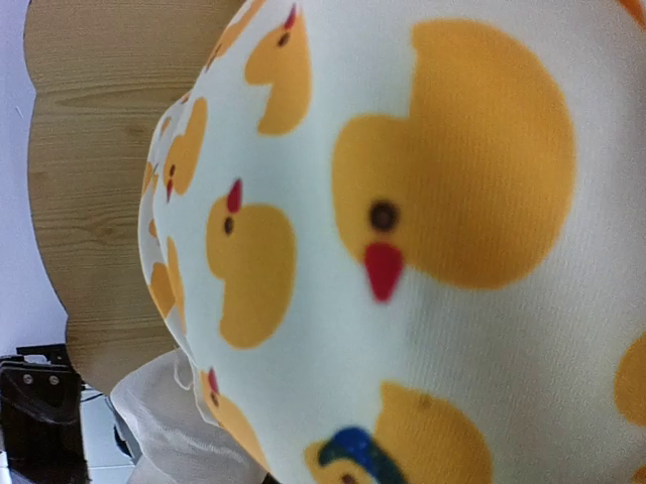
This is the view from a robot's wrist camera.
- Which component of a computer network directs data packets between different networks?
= A router
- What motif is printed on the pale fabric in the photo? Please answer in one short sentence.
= The fabric is printed with yellow ducks that have red beaks.
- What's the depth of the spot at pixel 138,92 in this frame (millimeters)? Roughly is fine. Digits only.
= 196
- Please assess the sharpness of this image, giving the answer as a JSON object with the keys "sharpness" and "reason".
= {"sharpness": "soft", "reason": "The printed shapes on the nearby fabric have blurred edges."}
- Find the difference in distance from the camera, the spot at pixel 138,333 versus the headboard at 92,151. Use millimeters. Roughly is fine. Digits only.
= 59
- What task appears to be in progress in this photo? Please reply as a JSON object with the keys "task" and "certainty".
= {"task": "possibly handling or arranging a printed fabric item", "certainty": "low"}
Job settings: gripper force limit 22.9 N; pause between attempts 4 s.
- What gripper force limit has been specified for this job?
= 22.9 N
